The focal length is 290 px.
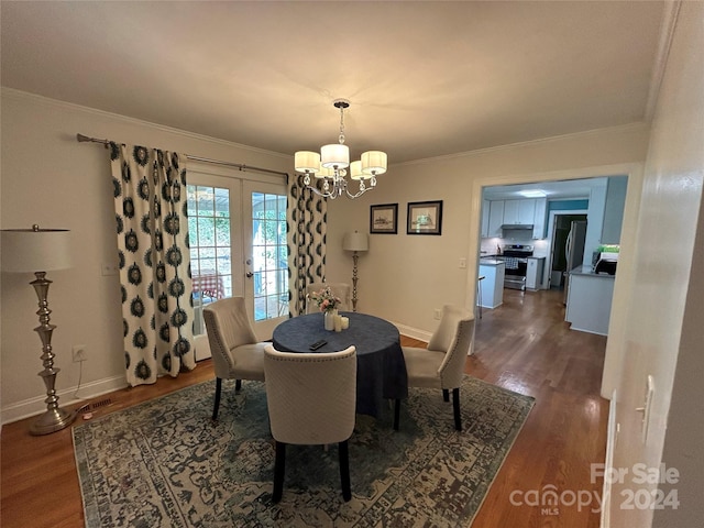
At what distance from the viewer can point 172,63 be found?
1.72m

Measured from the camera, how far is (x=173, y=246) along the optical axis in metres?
2.89

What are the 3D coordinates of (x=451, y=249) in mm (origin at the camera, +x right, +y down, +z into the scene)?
(1263, -188, 3727)

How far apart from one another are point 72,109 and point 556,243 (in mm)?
9271

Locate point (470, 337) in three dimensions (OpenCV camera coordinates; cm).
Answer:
(86, 53, 214)

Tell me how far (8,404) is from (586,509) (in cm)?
402

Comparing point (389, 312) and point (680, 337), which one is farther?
point (389, 312)

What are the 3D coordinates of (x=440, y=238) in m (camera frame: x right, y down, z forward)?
(1.15, -0.34, 3.82)

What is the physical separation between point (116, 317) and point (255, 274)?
1.44m

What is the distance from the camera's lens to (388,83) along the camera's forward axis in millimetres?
1874

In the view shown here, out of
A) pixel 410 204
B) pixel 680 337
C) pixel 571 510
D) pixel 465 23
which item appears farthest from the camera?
pixel 410 204

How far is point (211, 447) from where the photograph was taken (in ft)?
6.67

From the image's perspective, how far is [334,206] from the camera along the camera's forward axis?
448 centimetres

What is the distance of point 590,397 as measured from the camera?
2725 mm

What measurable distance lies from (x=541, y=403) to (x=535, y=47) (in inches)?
107

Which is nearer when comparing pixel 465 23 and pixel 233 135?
pixel 465 23

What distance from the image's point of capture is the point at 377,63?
1.67 m

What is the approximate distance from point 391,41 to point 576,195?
7.43 metres

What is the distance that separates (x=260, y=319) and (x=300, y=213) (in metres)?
1.49

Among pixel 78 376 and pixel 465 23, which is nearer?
pixel 465 23

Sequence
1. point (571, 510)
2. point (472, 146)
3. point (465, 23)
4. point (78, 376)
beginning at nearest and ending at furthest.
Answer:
point (465, 23) < point (571, 510) < point (78, 376) < point (472, 146)

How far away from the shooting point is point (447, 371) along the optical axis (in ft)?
7.07

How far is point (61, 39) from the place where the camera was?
1535 millimetres
